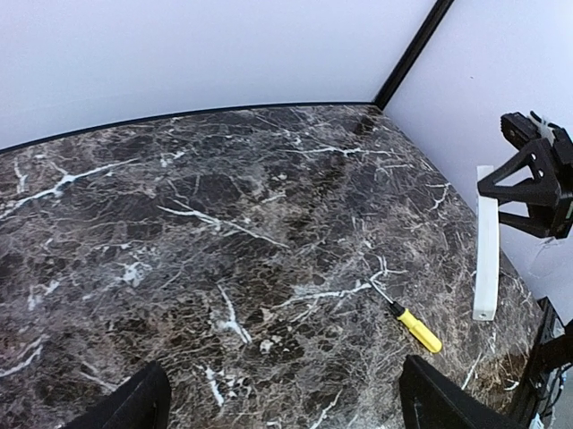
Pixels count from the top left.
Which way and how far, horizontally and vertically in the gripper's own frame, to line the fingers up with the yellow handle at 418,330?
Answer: The in-plane displacement from the gripper axis to the yellow handle at 418,330 amounts to 182 millimetres to the right and 199 millimetres down.
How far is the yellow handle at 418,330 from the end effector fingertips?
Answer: Straight-line range from the fingertips to the yellow handle at 418,330: 339 millimetres.
